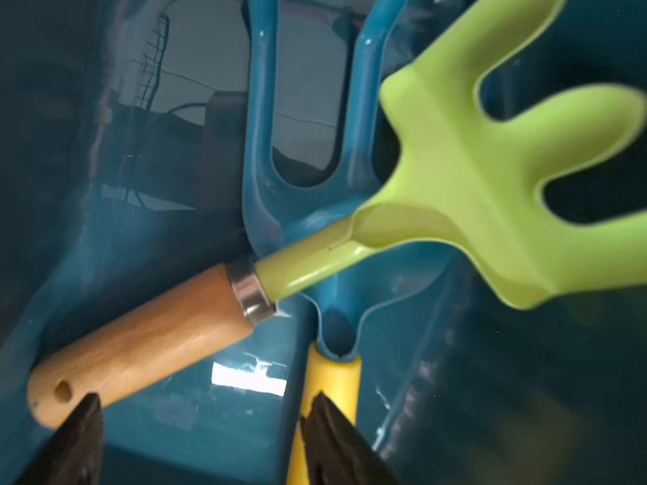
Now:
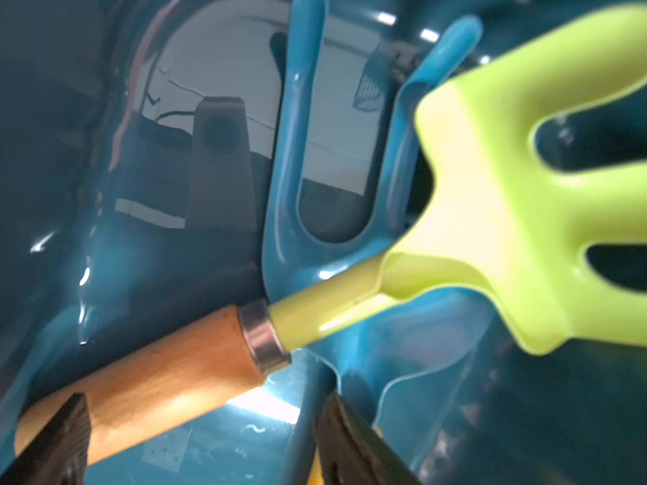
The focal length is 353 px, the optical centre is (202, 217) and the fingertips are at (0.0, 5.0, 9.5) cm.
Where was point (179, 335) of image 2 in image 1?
[173, 294]
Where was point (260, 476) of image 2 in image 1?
[259, 411]
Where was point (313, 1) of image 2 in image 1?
out of view
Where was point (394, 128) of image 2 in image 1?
[354, 77]
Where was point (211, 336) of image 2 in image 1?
[202, 294]
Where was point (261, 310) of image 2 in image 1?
[248, 266]
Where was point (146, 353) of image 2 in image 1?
[144, 310]
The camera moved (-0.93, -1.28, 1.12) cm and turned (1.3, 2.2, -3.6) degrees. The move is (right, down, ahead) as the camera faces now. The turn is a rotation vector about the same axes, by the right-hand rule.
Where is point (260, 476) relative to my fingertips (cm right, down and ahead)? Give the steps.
In image 1: (259, 411)
Lens distortion: small
With the camera's turn undone = (259, 411) rotated by (-1.3, -2.2, 3.6) degrees = (233, 423)
Disparity in y = 423 - 476 = -53 px
Pixels from centre = 423 - 217 = 206 px
Depth = (focal length * move down - pixels from centre * move ahead) / disparity = (353 * (-1.28) - 206 * 1.12) / (-53) = (-451.84 - 230.72) / (-53) = -682.56 / (-53) = 12.9 cm
Right of the camera: about 2.1 cm
Down from the camera: about 8.9 cm
Offset = (right, down, depth) - fingertips = (2.1, 8.9, 12.9) - (0.0, 5.0, 9.5) = (2.1, 3.9, 3.4) cm
Between the fingers? no
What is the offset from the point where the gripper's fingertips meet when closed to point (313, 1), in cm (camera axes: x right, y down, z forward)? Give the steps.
In image 1: out of view, so can't triangulate
Depth: about 9.6 cm
Right of the camera: about 3.0 cm
Down from the camera: about -5.5 cm
Offset = (right, down, depth) - fingertips = (3.0, -5.5, 9.6) - (0.0, 5.0, 9.5) = (3.0, -10.5, 0.1) cm
Between the fingers? no
